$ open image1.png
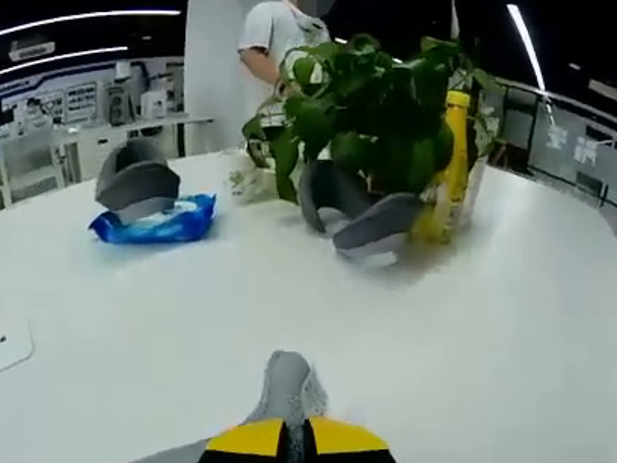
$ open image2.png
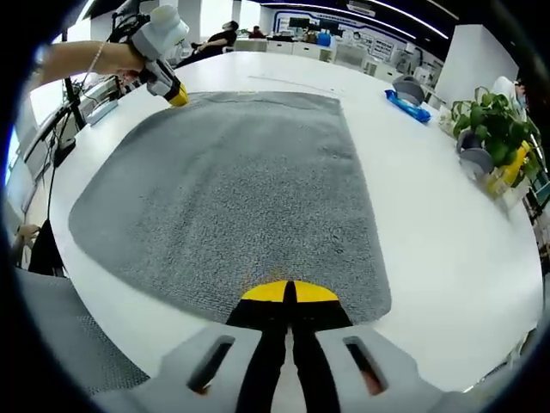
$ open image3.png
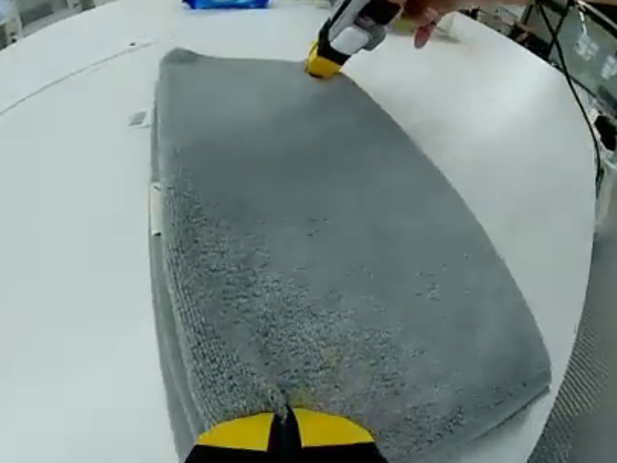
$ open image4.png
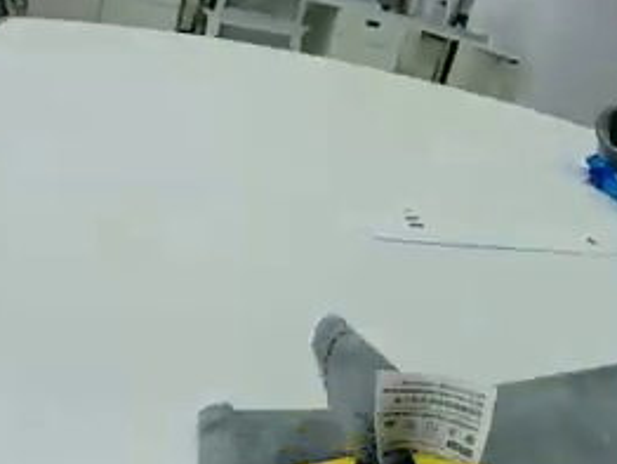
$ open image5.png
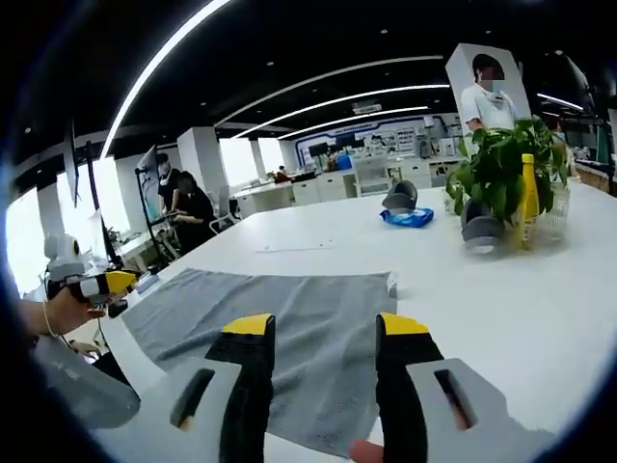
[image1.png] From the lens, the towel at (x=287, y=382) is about 119 mm away.
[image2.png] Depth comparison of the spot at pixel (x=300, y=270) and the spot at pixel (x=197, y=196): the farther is the spot at pixel (x=197, y=196).
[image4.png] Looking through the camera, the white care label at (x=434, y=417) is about 117 mm away.
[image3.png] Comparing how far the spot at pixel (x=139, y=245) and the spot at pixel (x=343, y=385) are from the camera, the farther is the spot at pixel (x=139, y=245).
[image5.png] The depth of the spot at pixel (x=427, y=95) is 4623 mm.
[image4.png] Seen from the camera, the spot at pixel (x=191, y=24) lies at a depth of 2375 mm.
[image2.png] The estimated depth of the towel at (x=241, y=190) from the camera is 161 mm.
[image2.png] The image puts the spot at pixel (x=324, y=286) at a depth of 113 mm.
